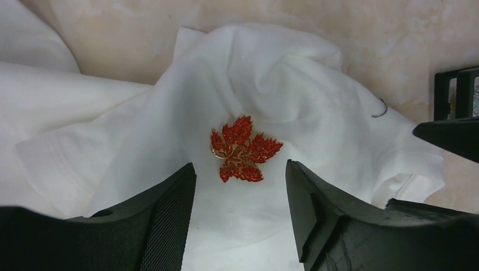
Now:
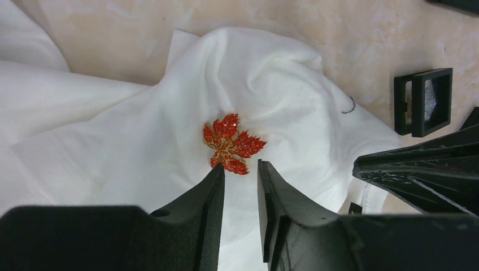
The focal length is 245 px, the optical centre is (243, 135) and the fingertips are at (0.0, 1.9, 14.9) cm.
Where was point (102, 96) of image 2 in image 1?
[102, 97]
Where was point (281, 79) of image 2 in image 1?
[295, 78]
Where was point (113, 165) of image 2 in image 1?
[108, 168]
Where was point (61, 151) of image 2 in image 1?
[57, 152]
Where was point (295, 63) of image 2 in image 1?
[311, 61]
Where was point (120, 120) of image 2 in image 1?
[119, 122]
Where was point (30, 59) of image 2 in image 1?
[40, 61]
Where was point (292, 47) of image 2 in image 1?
[308, 43]
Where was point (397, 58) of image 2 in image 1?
[440, 51]
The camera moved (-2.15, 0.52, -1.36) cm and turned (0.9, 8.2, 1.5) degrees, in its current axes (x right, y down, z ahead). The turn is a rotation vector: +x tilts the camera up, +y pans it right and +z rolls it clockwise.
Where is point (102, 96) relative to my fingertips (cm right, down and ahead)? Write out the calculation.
Same point in image 1: (102, 97)
Lens distortion: small
Corrected for the turn = (102, 97) rotated by (-0.9, -8.2, -1.5) degrees = (50, 102)
Disparity in x = 50 - 102 = -52 px
Pixels from centre = 50 - 243 = -193 px
Depth = (focal length * move right - pixels from centre * move ahead) / disparity = (245 * (-2.15) - (-193) * (-1.36)) / (-52) = (-526.75 - 262.48) / (-52) = -789.23 / (-52) = 15.2 cm
Right of the camera = (x - centre x) * depth / focal length = (102 - 243) * 15.2 / 245 = -8.7 cm
Down from the camera = (y - centre y) * depth / focal length = (96 - 135) * 15.2 / 245 = -2.4 cm
From the fingertips = (right, down, depth) - fingertips = (-8.7, -2.4, 15.2) - (0.0, 1.9, 14.9) = (-8.7, -4.3, 0.3) cm
Is that point where the fingertips would close? no
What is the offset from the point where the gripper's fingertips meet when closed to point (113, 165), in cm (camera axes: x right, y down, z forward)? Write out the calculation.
Same point in image 1: (108, 168)
Lens distortion: small
Corrected for the turn = (108, 168) rotated by (-0.9, -8.2, -1.5) degrees = (59, 180)
Disparity in x = 59 - 113 = -54 px
Pixels from centre = 59 - 243 = -184 px
Depth = (focal length * move right - pixels from centre * move ahead) / disparity = (245 * (-2.15) - (-184) * (-1.36)) / (-54) = (-526.75 - 250.24) / (-54) = -776.99 / (-54) = 14.4 cm
Right of the camera = (x - centre x) * depth / focal length = (113 - 243) * 14.4 / 245 = -7.6 cm
Down from the camera = (y - centre y) * depth / focal length = (165 - 135) * 14.4 / 245 = 1.8 cm
From the fingertips = (right, down, depth) - fingertips = (-7.6, 1.8, 14.4) - (0.0, 1.9, 14.9) = (-7.6, -0.1, -0.5) cm
Is that point where the fingertips would close? no
